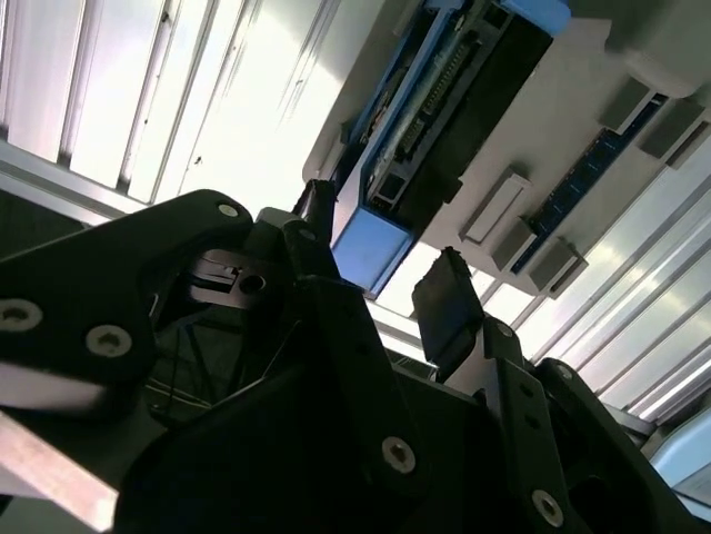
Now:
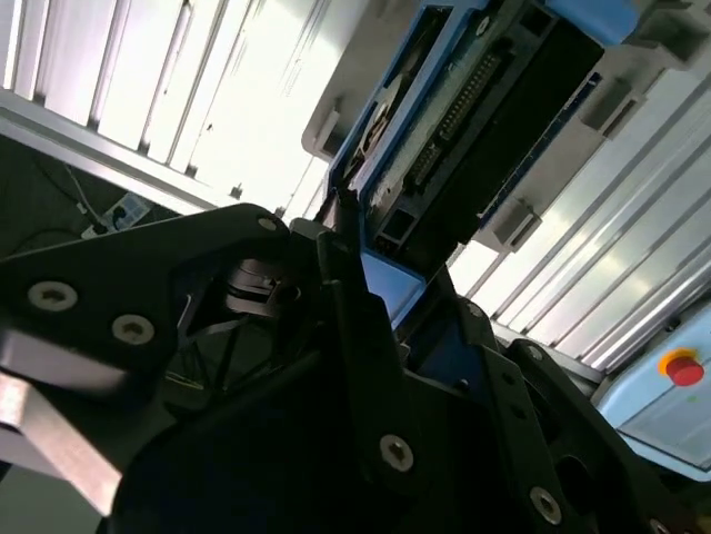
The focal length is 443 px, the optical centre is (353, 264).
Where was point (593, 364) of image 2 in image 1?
[642, 414]
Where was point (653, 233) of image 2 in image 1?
out of view
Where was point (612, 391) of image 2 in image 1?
[666, 448]
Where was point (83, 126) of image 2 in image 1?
[53, 162]
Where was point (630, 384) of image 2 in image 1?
[688, 441]
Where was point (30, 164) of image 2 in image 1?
hidden
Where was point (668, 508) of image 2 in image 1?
on the gripper
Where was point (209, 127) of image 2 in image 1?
[198, 160]
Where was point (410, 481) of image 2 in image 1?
on the gripper
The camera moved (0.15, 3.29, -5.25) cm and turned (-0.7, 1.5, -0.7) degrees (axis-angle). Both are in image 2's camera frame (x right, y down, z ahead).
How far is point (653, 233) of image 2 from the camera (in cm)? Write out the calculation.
In image 1: out of view, so can't triangulate
Depth ≈ 40.0 cm
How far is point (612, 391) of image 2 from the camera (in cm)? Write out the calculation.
In image 1: (666, 448)
Lens distortion: small
Corrected for the turn = (666, 448) rotated by (0.7, -1.5, 0.7) degrees = (645, 442)
Disparity in y = 442 - 391 = 51 px
Pixels from centre = 442 - 264 = 178 px
Depth = (focal length · move down - pixels from centre · move ahead) / disparity = (443 · 3.29 - 178 · (-5.25)) / 51 = (1457.47 - (-934.5)) / 51 = 2391.97 / 51 = 46.9 cm
